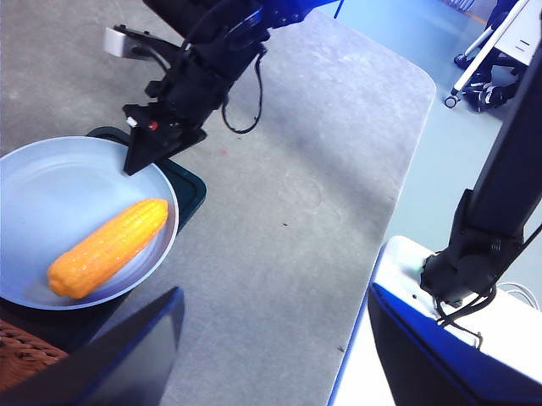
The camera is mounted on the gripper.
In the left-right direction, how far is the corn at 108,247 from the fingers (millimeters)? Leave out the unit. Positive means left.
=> 165
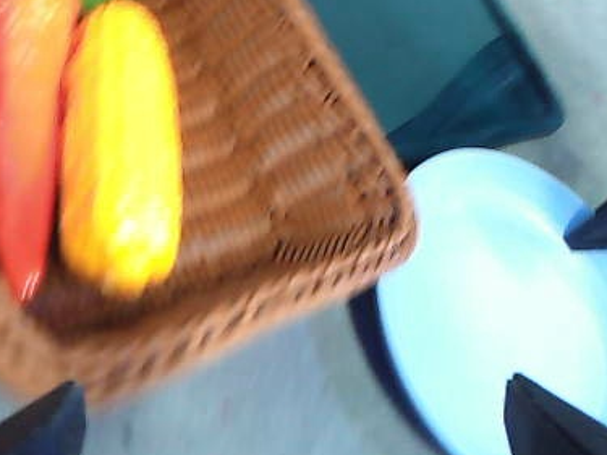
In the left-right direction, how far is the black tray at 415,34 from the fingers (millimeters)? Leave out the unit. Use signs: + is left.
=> -80
